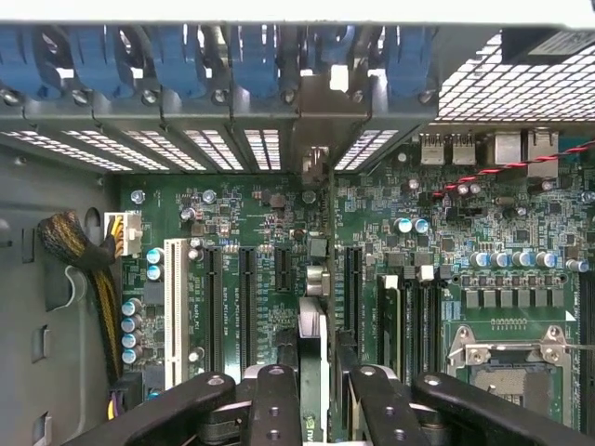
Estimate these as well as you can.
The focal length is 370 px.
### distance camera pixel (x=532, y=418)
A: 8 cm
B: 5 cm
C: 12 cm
A

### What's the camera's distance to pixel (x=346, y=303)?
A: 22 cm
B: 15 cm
A

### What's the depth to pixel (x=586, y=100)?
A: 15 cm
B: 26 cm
A

